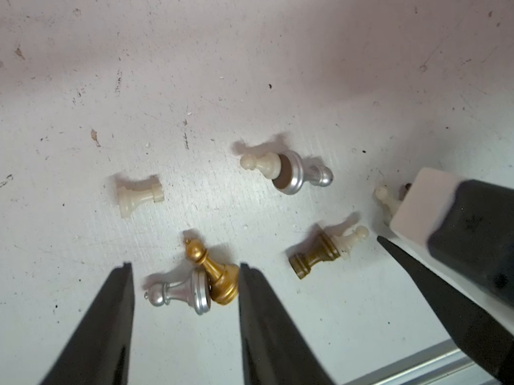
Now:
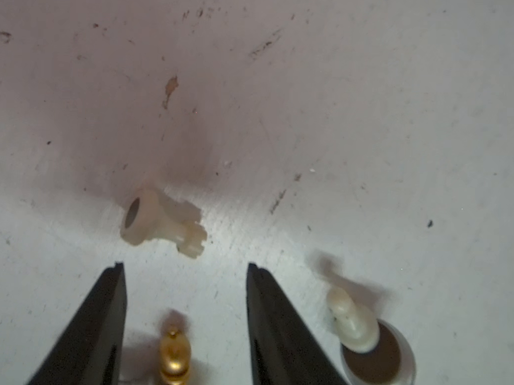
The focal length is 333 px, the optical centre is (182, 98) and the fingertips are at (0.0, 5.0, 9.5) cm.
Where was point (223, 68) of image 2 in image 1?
[109, 107]
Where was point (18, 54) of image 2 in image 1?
[21, 179]
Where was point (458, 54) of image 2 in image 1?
[209, 2]
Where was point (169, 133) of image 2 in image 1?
[110, 155]
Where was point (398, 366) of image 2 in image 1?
[291, 169]
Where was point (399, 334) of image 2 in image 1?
[289, 152]
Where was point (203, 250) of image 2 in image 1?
[170, 192]
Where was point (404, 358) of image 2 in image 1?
[293, 162]
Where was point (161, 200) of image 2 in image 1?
[130, 186]
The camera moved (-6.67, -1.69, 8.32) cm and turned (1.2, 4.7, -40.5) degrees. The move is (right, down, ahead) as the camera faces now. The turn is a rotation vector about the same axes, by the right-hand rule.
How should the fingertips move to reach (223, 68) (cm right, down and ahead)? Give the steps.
In image 1: (109, 107)
Lens distortion: small
Without the rotation = (109, 107) rotated by (-1.2, -4.7, 40.5) degrees = (92, 54)
Disparity in x = 92 - 223 = -131 px
Pixels from centre = 92 - 182 = -90 px
Depth = (focal length × move right - pixels from centre × move ahead) / disparity = (333 × (-6.67) - (-90) × 8.32) / (-131) = (-2221.11 - (-748.8)) / (-131) = -1472.31 / (-131) = 11.2 cm
Right of the camera = (x - centre x) × depth / focal length = (223 - 182) × 11.2 / 333 = 1.4 cm
Down from the camera = (y - centre y) × depth / focal length = (68 - 98) × 11.2 / 333 = -1.0 cm
From the fingertips = (right, down, depth) - fingertips = (1.4, -1.0, 11.2) - (0.0, 5.0, 9.5) = (1.4, -6.0, 1.7) cm
Would closing now pinch that exact spot? no
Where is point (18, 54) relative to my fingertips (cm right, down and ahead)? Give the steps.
In image 1: (21, 179)
Lens distortion: small, but non-square pixels can throw off triangulation
Estimated depth ≈ 10.8 cm
Right of the camera = (x - centre x) × depth / focal length = (18 - 182) × 10.8 / 333 = -5.3 cm
Down from the camera = (y - centre y) × depth / focal length = (54 - 98) × 10.8 / 333 = -1.4 cm
From the fingertips = (right, down, depth) - fingertips = (-5.3, -1.4, 10.8) - (0.0, 5.0, 9.5) = (-5.3, -6.4, 1.3) cm
Would closing now pinch that exact spot? no
